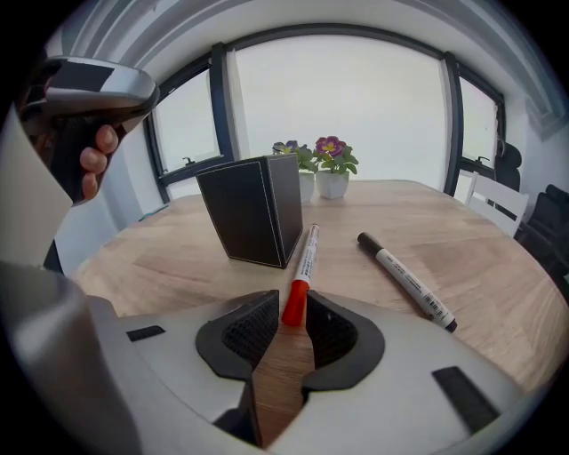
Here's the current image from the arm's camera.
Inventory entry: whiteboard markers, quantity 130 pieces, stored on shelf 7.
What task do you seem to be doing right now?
I seem to be picking up a marker from the table, perhaps to put it in the dark box.
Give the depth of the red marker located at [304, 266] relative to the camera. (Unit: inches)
5 inches.
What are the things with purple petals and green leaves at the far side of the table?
They are small flowering plants in white pots.
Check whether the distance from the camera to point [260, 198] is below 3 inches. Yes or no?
no
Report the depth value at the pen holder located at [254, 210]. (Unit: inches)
Its depth is about 5 inches.
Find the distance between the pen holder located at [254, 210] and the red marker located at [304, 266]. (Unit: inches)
They're about 3 inches apart.
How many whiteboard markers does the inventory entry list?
130 pieces
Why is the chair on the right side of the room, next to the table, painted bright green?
It isn't green; it's white.
